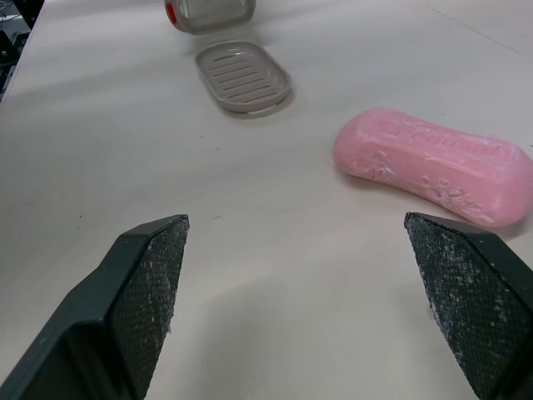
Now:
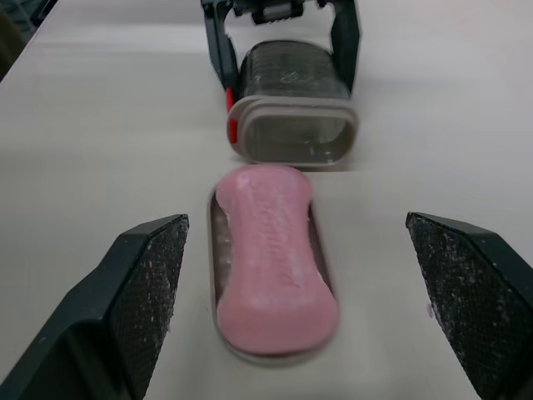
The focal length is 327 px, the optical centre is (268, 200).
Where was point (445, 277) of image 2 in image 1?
on the gripper
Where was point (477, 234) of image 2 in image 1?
on the gripper
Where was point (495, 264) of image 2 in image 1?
on the gripper
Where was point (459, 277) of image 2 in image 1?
on the gripper
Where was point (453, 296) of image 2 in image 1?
on the gripper
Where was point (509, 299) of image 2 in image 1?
on the gripper
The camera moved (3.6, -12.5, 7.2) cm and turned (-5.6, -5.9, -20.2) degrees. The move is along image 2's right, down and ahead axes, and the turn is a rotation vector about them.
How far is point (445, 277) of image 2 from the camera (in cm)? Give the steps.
Same point in image 1: it moves with the camera, so can't triangulate
Depth by eye ≈ 8.1 cm
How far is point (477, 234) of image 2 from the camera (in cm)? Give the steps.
Same point in image 1: it moves with the camera, so can't triangulate
Depth by eye ≈ 7.4 cm
